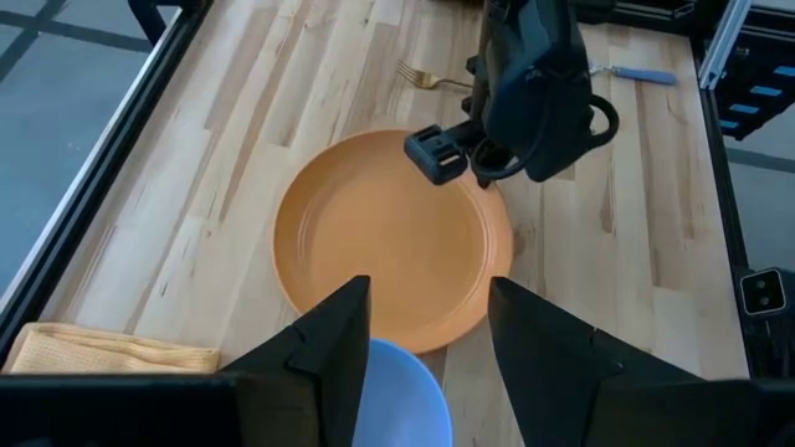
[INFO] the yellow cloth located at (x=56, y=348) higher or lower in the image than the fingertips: Lower.
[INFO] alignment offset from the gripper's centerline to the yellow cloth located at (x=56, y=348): 0.328m left, 0.175m down.
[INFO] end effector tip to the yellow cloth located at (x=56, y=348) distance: 0.426m.
